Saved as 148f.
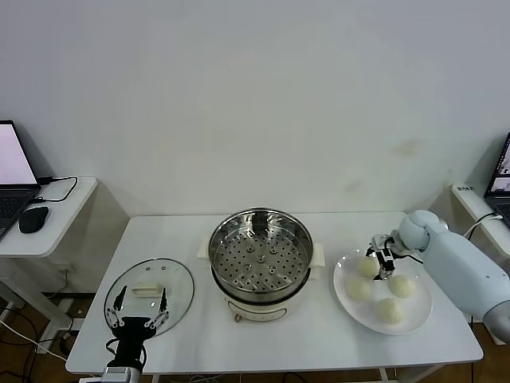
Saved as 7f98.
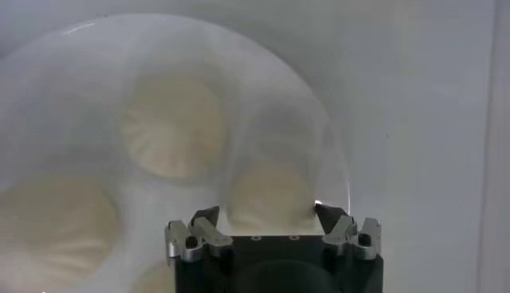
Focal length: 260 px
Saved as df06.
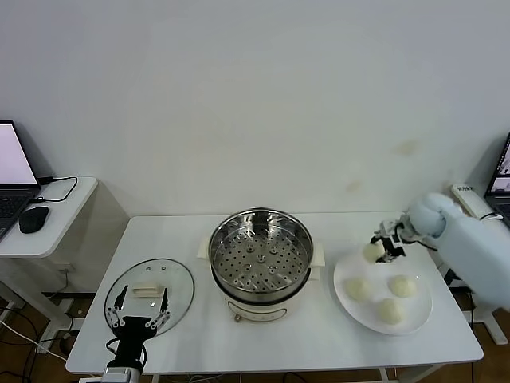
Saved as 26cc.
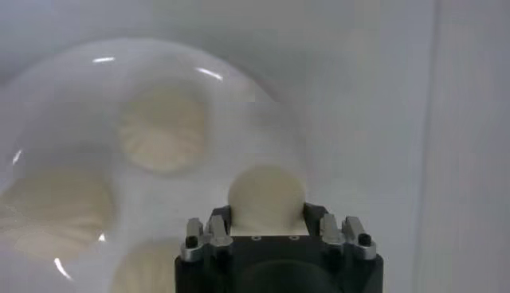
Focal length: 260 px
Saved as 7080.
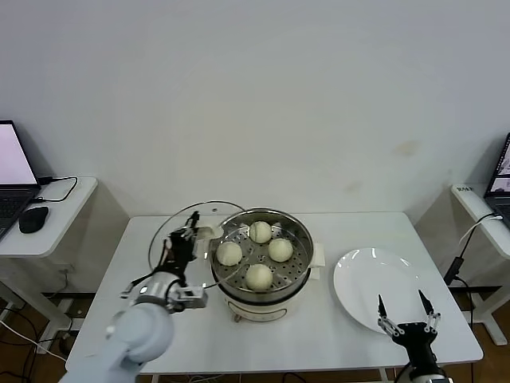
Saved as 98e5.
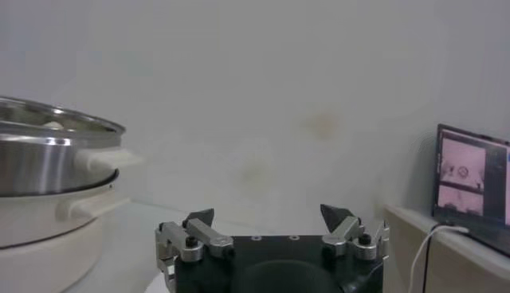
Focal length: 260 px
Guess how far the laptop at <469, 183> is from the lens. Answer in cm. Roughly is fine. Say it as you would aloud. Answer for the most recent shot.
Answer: Seventy centimetres.
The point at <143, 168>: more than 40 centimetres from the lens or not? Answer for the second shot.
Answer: No.
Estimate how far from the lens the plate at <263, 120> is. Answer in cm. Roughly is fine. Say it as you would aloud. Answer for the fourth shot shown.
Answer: Twenty-nine centimetres.
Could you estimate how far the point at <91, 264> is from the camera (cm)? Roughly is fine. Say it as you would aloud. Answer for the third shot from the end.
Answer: Twenty-five centimetres.
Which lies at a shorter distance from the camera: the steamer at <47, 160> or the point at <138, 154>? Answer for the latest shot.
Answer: The steamer at <47, 160>.
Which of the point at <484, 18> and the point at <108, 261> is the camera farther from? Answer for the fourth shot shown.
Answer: The point at <484, 18>.
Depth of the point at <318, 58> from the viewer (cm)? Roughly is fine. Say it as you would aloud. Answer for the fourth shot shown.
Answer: Thirty-three centimetres.
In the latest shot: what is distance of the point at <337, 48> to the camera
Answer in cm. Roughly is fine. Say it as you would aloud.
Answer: Seventy-one centimetres.
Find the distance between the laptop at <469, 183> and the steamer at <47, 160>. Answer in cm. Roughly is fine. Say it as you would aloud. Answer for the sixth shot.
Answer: Ninety centimetres.
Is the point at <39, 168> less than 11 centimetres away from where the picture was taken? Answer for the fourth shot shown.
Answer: No.
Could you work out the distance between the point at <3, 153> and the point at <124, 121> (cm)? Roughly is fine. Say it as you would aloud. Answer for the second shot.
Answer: Eight centimetres.
